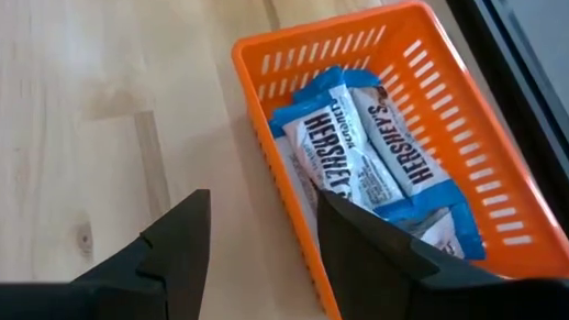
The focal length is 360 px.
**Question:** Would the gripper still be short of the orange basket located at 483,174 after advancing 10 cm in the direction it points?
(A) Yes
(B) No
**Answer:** B

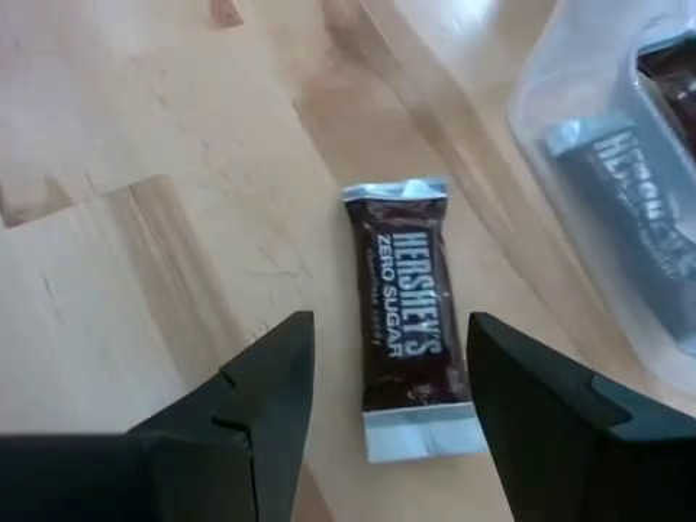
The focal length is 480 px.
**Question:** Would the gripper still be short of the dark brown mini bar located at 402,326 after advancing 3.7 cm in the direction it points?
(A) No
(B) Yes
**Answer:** A

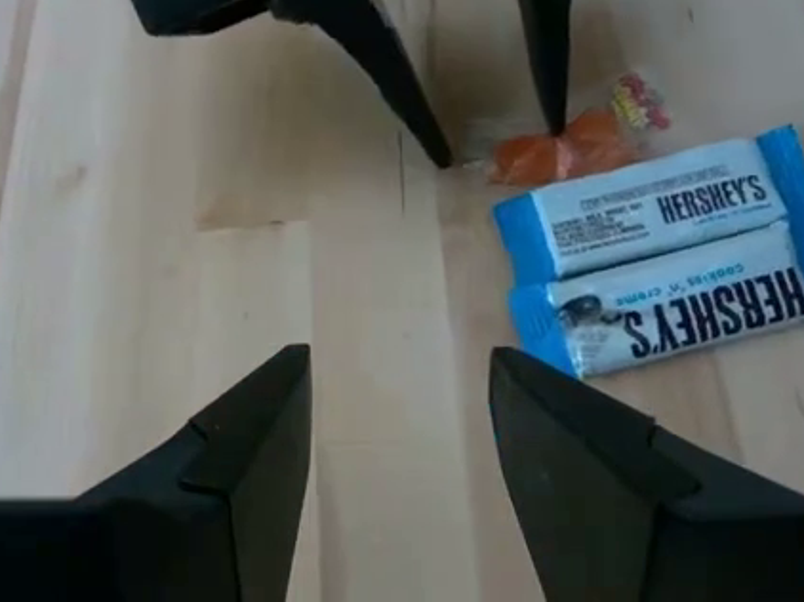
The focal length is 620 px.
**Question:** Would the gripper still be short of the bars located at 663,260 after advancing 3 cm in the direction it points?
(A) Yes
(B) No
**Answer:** A

